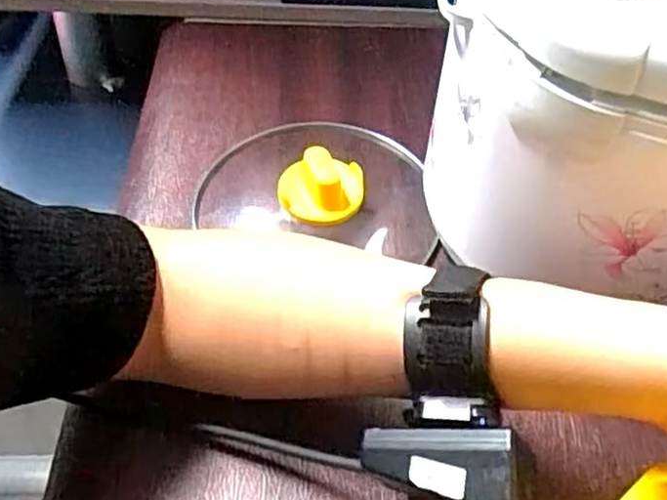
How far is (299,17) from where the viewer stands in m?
0.606

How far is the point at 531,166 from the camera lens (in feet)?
1.062

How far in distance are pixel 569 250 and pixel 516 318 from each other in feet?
0.244

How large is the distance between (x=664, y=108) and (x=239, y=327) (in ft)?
0.661

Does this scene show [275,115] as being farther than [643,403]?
Yes

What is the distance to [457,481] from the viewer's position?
0.289m

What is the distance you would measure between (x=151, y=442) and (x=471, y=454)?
169 mm

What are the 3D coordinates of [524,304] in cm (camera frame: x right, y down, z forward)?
(8.0, 2.2, 29.1)

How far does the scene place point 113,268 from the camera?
0.308 meters

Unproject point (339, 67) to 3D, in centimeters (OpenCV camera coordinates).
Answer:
(0.5, -15.6, 57.8)

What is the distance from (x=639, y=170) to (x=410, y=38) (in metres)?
0.368

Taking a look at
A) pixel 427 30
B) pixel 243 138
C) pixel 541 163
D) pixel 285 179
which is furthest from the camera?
pixel 427 30

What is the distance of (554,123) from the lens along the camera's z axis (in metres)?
0.291

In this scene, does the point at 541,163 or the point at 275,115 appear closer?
the point at 541,163

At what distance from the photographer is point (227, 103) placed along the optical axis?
21.16 inches

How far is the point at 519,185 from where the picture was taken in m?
0.341

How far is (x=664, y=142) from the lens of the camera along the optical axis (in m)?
0.269

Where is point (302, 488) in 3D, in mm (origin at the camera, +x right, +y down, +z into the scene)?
(-14, 112, 355)

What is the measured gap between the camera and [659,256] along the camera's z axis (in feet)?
1.045

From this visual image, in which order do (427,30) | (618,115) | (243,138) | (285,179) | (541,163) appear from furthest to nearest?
(427,30) → (243,138) → (285,179) → (541,163) → (618,115)

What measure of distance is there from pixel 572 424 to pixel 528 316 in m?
0.121

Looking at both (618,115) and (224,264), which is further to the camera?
(224,264)

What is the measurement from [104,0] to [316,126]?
0.243 metres
